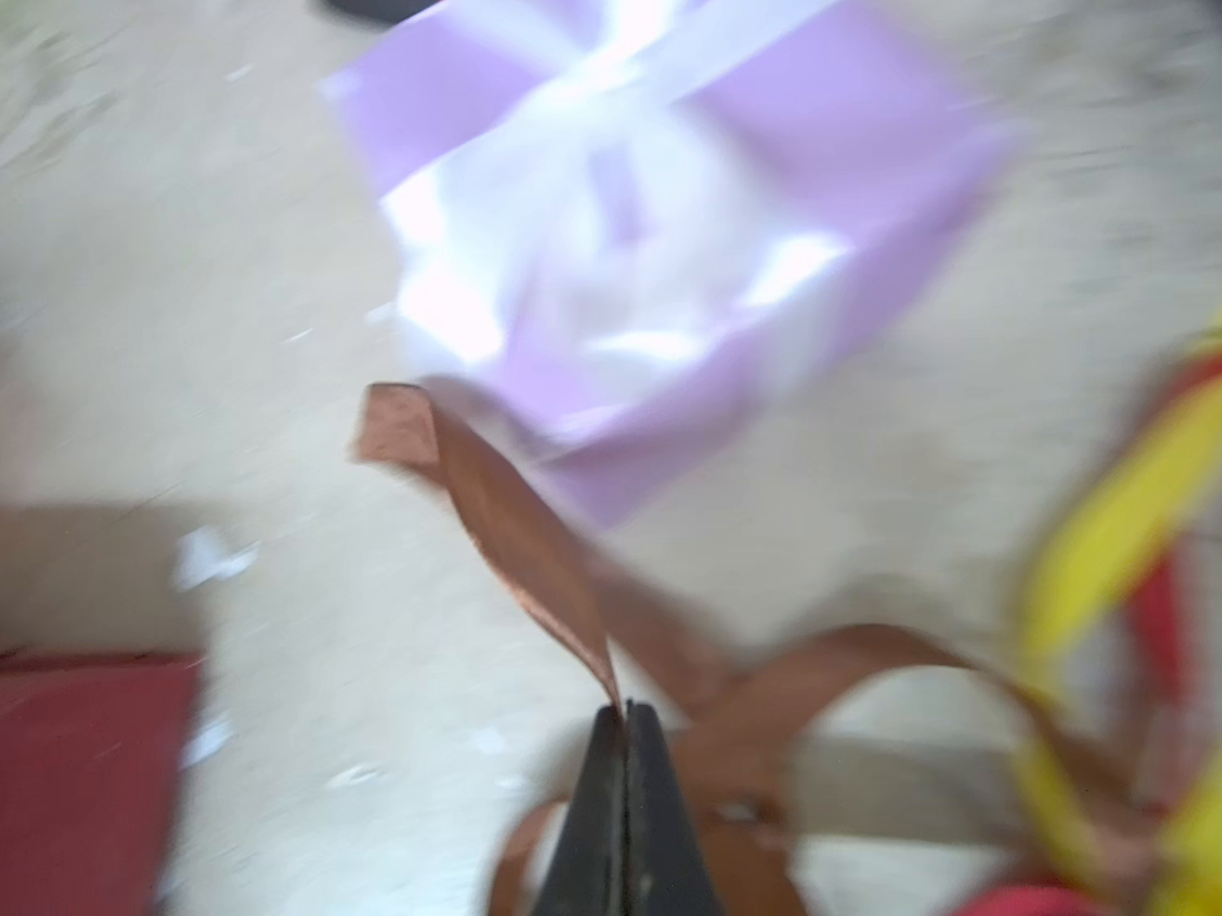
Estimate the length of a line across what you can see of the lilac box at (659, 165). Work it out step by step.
Real size ≈ 13.7 cm
Endpoints: (406, 347), (878, 8)
Apparent size = √((878 − 406)² + (347 − 8)²) = 581 px
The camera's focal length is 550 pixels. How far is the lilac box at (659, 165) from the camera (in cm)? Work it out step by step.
Distance from the camera = focal length × real size ÷ apparent size = 550 × 13.7 ÷ 581 = 13.0 cm
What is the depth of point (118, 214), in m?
0.267
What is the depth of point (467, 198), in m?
0.123
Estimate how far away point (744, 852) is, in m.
0.151
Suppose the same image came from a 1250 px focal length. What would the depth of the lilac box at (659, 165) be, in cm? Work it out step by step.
Distance from the camera = focal length × real size ÷ apparent size = 1250 × 13.7 ÷ 581 = 29.5 cm
